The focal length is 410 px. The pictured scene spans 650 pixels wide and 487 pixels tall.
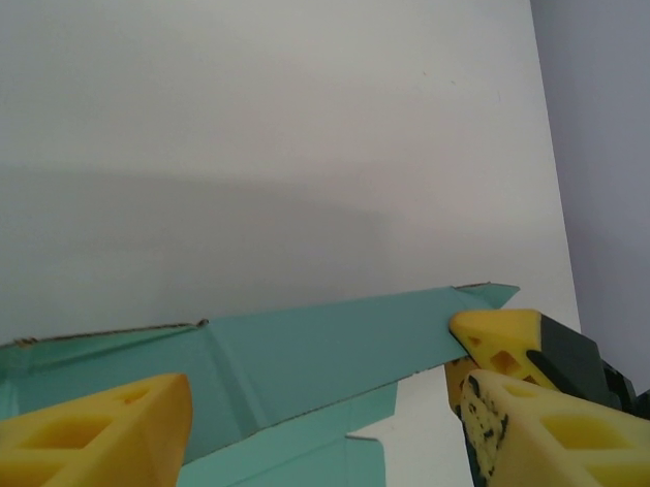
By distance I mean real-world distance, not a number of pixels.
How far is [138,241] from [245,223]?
0.063m

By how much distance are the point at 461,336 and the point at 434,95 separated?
280 mm

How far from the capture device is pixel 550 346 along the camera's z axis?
17.8cm

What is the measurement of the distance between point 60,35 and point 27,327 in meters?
0.134

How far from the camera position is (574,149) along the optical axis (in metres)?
0.583

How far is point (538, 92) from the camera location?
584 millimetres

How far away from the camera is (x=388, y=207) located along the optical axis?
33.2 cm

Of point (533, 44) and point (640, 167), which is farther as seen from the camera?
point (533, 44)

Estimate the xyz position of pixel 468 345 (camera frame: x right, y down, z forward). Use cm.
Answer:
(6.9, 4.9, 19.4)

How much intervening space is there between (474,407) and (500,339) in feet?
0.348

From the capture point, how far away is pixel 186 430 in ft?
0.308

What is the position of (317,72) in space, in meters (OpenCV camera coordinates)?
(-0.005, -0.125, 0.294)

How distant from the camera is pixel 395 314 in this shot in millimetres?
190

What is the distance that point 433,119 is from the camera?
0.391m

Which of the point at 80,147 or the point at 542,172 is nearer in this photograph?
the point at 80,147

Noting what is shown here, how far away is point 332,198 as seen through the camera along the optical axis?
292 mm

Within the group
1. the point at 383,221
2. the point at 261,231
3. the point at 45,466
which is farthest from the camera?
the point at 383,221

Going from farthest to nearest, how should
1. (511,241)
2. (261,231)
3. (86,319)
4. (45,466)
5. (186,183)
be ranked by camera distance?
1. (511,241)
2. (261,231)
3. (186,183)
4. (86,319)
5. (45,466)

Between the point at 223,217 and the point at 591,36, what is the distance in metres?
0.595

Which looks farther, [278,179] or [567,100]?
[567,100]

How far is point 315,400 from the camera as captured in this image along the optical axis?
0.447 feet

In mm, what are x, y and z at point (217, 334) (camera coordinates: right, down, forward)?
(-36, 31, 137)

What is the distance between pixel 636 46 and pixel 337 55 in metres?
0.453
